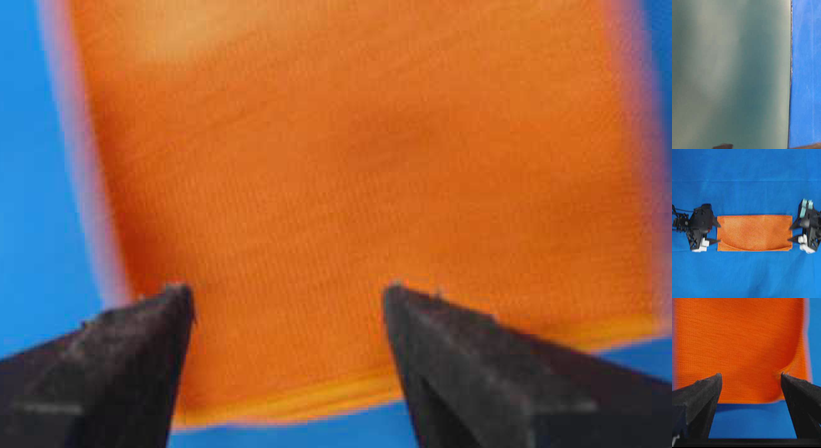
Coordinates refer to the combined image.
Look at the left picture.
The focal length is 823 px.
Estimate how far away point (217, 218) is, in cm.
22.8
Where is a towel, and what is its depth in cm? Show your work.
Position in the image: (356, 150)
Endpoints: (98, 195), (648, 122)
Apparent span = sqrt((648 - 98)^2 + (195 - 122)^2) = 555 px
True span ≈ 14.9 cm
Distance = focal length * true span / apparent span = 823 * 14.9 / 555 = 22.1 cm
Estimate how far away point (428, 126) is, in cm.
21.5
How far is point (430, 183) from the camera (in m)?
0.215
